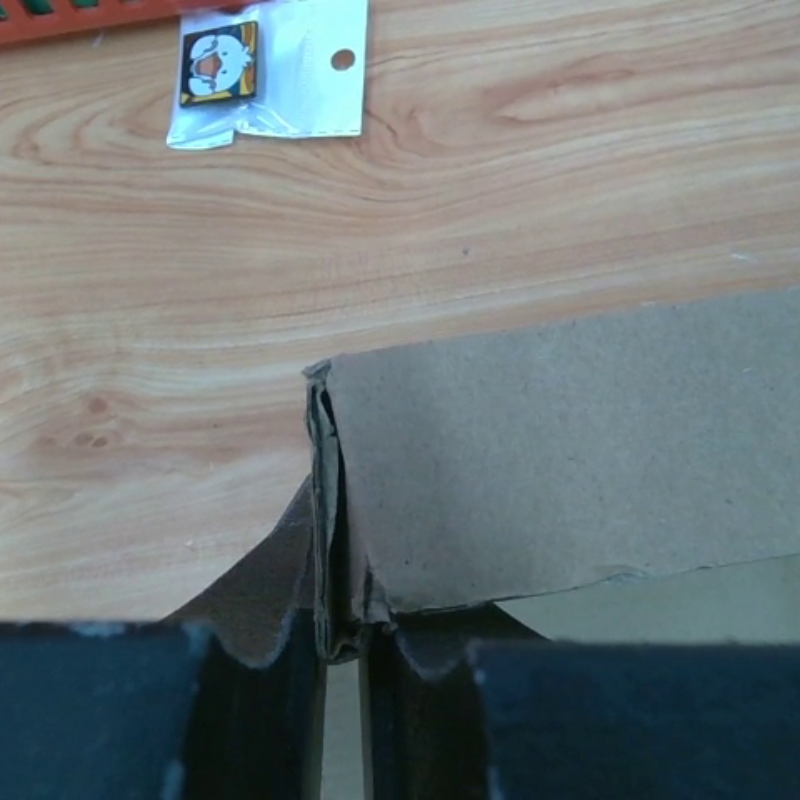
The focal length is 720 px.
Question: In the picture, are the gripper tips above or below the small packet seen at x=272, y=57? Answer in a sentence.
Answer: In the picture, the gripper tips are below the small packet seen at x=272, y=57.

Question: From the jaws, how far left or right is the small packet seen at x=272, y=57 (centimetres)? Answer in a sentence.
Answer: The left/right gap between the gripper fingers and the small packet seen at x=272, y=57 measures 2.5 cm left.

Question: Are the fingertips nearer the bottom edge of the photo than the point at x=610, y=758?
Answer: No.

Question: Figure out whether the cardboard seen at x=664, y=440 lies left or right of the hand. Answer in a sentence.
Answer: In the photo, the cardboard seen at x=664, y=440 is found to the right of the gripper.

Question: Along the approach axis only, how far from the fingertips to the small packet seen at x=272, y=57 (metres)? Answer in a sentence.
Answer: Ignoring sideways offset, the small packet seen at x=272, y=57 is ahead of the fingertips along the gripper's axis by 0.156 m.

